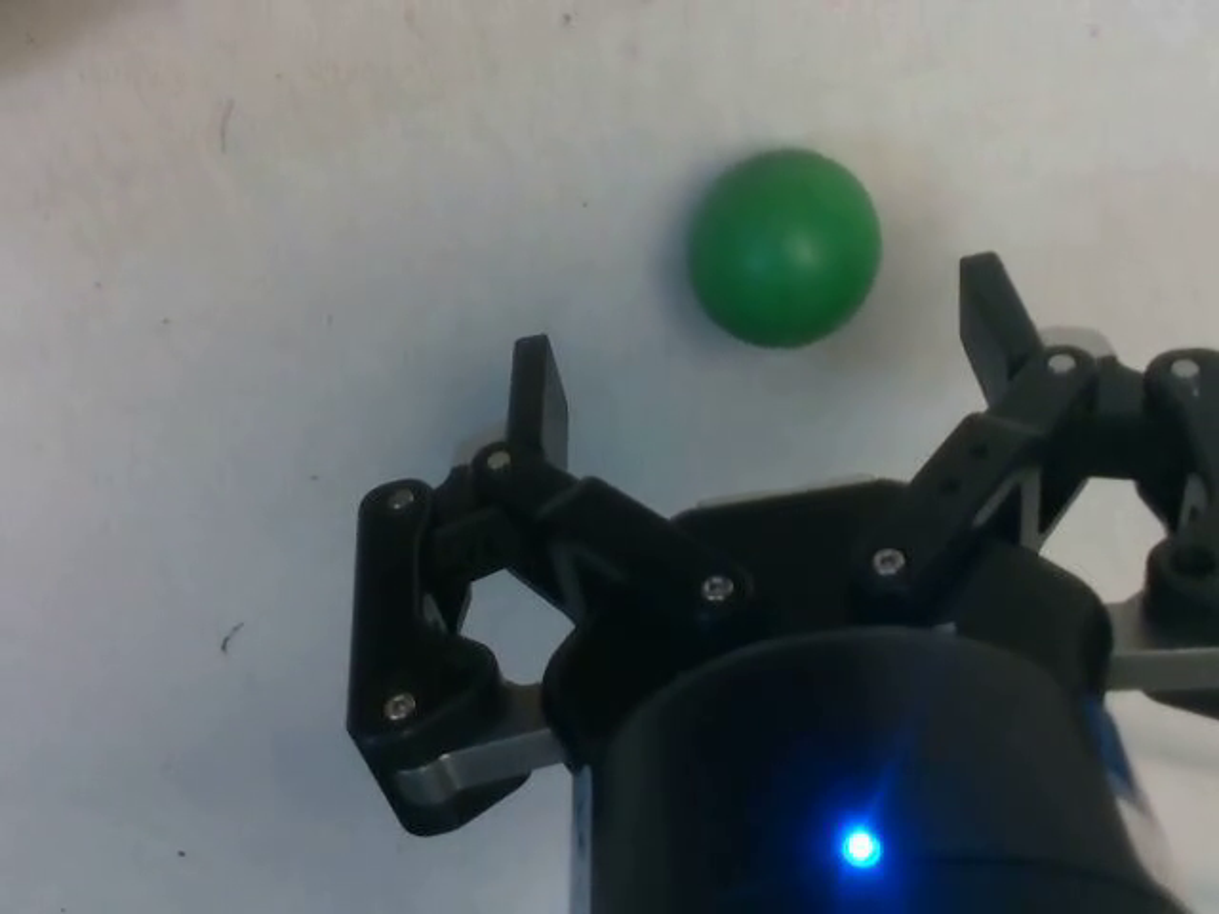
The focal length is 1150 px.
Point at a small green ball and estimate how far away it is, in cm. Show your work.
Location: (785, 237)
Edge pixels: (784, 151), (784, 345)
Size in the image = 345 - 151 = 194 px
Actual size ≈ 4.2 cm
Depth = focal length · actual size / size in the image = 1150 · 4.2 / 194 = 24.9 cm
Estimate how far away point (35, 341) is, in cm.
30.2
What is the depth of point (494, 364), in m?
0.308
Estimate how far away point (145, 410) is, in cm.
31.7
